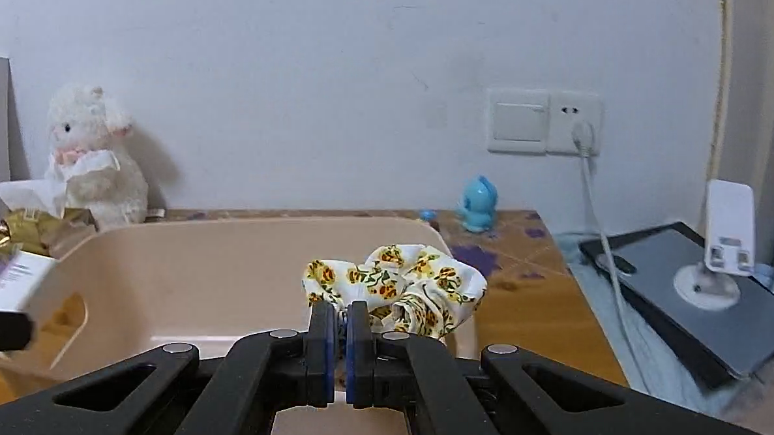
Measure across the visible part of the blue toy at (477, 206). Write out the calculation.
True span ≈ 7.7 cm
Edge pixels: (474, 233), (482, 176)
Apparent span = √((482 − 474)² + (233 − 176)²) = 58 px
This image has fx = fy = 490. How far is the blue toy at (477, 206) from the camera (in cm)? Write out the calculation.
Distance = focal length × true span ÷ apparent span = 490 × 7.7 ÷ 58 = 65.1 cm
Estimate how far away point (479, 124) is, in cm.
66.4
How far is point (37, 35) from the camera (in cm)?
67.6
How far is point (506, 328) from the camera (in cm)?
43.6
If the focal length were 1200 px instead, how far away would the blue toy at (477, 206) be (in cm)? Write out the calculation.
Distance = focal length × true span ÷ apparent span = 1200 × 7.7 ÷ 58 = 159.3 cm
